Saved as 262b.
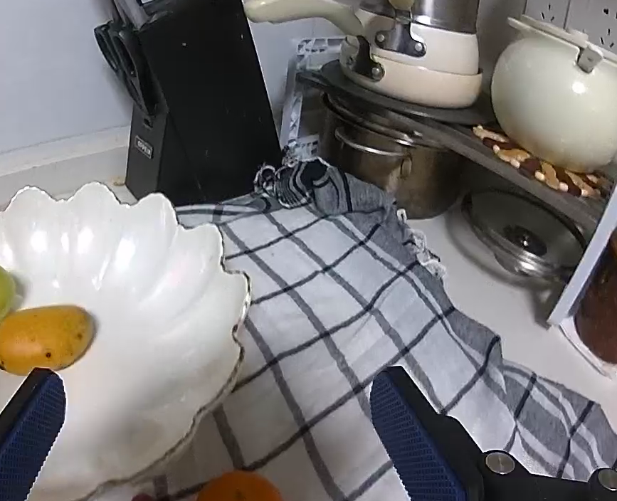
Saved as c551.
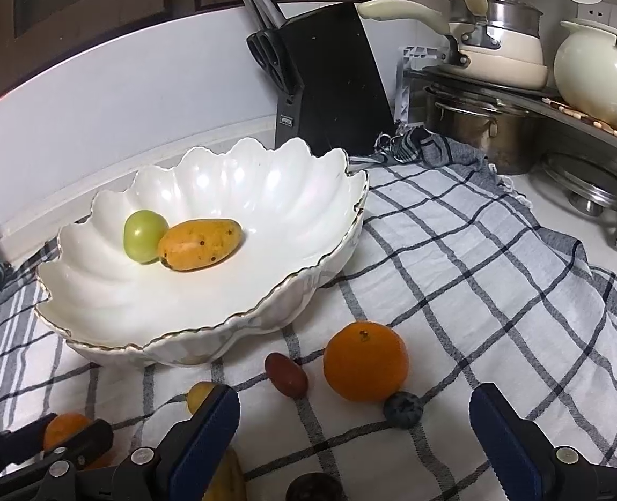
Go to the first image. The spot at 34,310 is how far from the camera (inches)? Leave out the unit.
10.2

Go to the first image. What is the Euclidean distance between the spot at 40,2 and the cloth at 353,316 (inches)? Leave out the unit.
17.0

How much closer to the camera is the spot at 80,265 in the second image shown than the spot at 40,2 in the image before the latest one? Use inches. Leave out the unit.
2.9

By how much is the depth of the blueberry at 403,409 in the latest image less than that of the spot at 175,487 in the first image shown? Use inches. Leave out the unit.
2.8

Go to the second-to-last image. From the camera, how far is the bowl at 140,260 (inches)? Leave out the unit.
13.3

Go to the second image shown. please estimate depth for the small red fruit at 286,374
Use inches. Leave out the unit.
7.0

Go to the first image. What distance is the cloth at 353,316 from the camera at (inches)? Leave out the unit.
14.6

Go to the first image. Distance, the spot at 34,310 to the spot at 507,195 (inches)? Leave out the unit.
20.9

